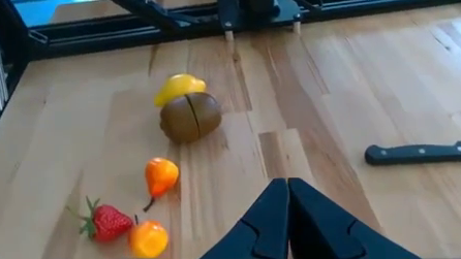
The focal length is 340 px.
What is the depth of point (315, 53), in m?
0.482
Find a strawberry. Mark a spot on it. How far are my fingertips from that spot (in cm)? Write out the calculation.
Where the fingertips would meet: pixel (292, 189), depth ≈ 10.9 cm
Strawberry: pixel (110, 224), depth ≈ 28.6 cm
Ahead = object depth - fingertip depth = 28.6 - 10.9 = 17.7 cm
Right of the fingertips ≈ -14.0 cm
Down from the fingertips ≈ 6.1 cm
Distance = sqrt(ahead^2 + right^2 + down^2) = sqrt(17.7^2 + (-14.0)^2 + 6.1^2) = 23.4 cm
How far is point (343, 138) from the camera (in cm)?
37.0
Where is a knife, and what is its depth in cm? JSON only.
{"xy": [410, 154], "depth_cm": 33.7}
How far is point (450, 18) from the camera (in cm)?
53.1
